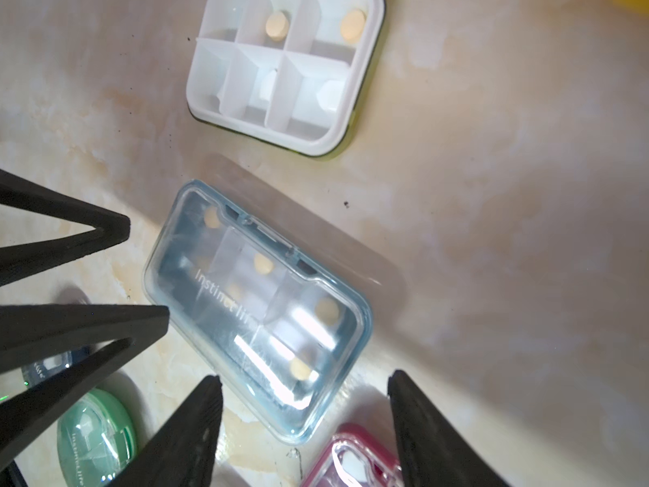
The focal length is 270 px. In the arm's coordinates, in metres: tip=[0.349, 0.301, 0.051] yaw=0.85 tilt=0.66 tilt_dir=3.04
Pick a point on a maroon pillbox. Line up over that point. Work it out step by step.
Maroon pillbox: pixel (350, 460)
Spot straight below the gripper: (334, 363)
Error right in the image ≈ 0.009 m
Error up in the image ≈ -0.032 m
Image right, in the arm's axes = (cos(yaw), sin(yaw)) = (cos(0.85), sin(0.85)) = (0.660, 0.751)
Image up, in the arm's axes = (-sin(yaw), cos(yaw)) = (-0.751, 0.660)
Move = error right × image right + error up × image up = 0.009 × (0.660, 0.751) + (-0.032) × (-0.751, 0.660) = (0.030, -0.014) m
Target = tip + move = (0.349, 0.301) + (0.030, -0.014) = (0.379, 0.287) m
Length of the move = √(0.030² + (-0.014)²) = 0.033 m
Already lined up (within 0.02 m)? 0.033 ≥ 0.02, so no
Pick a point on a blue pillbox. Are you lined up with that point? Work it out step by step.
Blue pillbox: pixel (258, 311)
Spot straight below the gripper: (334, 363)
Error right in the image ≈ -0.046 m
Error up in the image ≈ 0.016 m
Image right, in the arm's axes = (cos(yaw), sin(yaw)) = (cos(0.85), sin(0.85)) = (0.660, 0.751)
Image up, in the arm's axes = (-sin(yaw), cos(yaw)) = (-0.751, 0.660)
Move = error right × image right + error up × image up = -0.046 × (0.660, 0.751) + 0.016 × (-0.751, 0.660) = (-0.042, -0.024) m
Target = tip + move = (0.349, 0.301) + (-0.042, -0.024) = (0.307, 0.277) m
Length of the move = √((-0.042)² + (-0.024)²) = 0.048 m
Lined up (within 0.02 m)? 0.048 ≥ 0.02, so no
